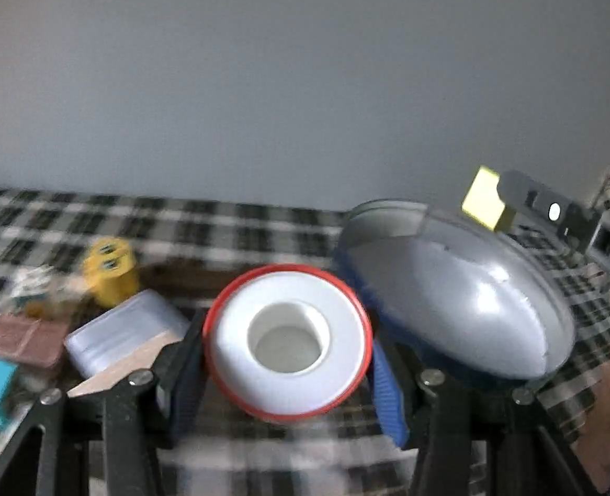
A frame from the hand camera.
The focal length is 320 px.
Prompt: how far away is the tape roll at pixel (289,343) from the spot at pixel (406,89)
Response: Close to 38.7cm.

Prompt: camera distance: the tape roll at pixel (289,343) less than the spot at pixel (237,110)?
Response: Yes

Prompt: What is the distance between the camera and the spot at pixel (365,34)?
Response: 32.4cm from the camera.

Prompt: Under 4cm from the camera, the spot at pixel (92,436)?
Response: No

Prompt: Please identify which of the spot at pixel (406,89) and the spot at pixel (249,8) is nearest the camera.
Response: Looks like the spot at pixel (249,8).

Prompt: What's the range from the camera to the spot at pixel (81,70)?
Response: 28.3cm or so.

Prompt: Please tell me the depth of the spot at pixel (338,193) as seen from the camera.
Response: About 45.1cm from the camera.

